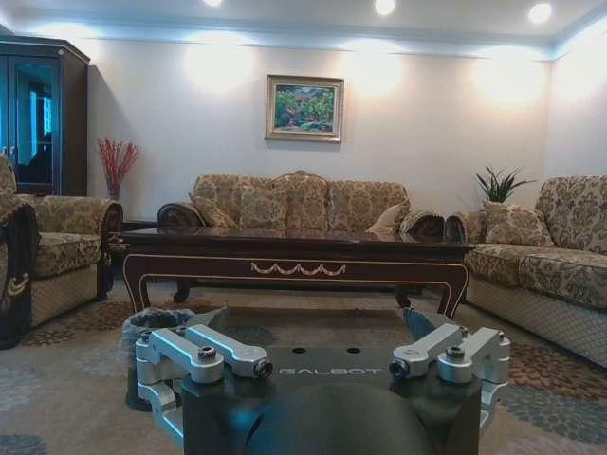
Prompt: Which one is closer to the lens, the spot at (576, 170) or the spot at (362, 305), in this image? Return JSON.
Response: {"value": "spot at (362, 305)"}

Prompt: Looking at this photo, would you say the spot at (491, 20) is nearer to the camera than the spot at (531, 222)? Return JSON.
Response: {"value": false}

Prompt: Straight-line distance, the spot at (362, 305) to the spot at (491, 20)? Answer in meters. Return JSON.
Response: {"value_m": 3.05}

